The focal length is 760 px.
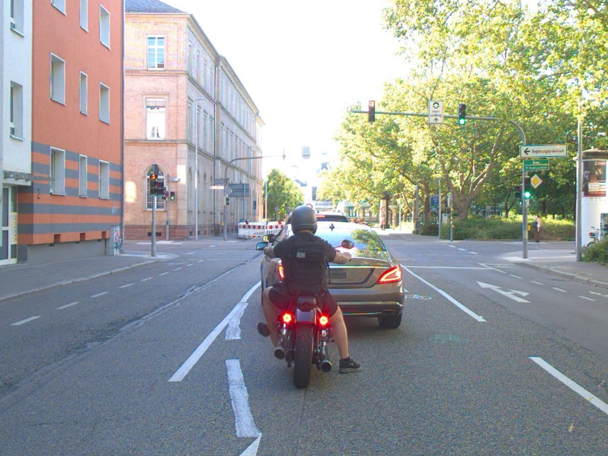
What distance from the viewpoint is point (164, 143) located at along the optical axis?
48.5m

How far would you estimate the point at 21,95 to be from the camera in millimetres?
21644

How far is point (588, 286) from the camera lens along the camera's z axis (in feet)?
59.9

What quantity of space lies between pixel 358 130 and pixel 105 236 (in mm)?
49307

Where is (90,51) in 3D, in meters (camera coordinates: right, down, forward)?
(-7.55, -5.97, 27.29)

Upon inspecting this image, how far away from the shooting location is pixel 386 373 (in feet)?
24.9

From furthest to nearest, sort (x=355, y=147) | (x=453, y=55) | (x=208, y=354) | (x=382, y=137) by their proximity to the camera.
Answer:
(x=355, y=147) → (x=382, y=137) → (x=453, y=55) → (x=208, y=354)

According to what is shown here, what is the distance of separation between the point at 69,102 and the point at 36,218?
4.54 m

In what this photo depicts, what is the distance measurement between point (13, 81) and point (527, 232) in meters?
38.5

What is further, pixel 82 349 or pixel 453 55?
pixel 453 55

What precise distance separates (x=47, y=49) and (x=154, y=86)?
2566cm

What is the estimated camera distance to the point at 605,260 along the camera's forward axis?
954 inches

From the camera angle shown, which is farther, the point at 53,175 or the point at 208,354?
the point at 53,175

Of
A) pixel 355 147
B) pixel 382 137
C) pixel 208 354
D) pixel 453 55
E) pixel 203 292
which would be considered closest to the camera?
pixel 208 354

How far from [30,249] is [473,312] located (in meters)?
14.6

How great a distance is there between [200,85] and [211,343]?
46.3 metres

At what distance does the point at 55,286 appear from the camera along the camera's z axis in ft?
56.9

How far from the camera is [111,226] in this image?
2996 centimetres

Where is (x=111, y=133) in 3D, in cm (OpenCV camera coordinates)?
(-746, -350, 2996)

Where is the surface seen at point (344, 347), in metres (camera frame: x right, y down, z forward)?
(0.41, 1.14, 7.59)

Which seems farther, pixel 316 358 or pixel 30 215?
pixel 30 215

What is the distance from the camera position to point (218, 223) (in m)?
60.9

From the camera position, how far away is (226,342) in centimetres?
957
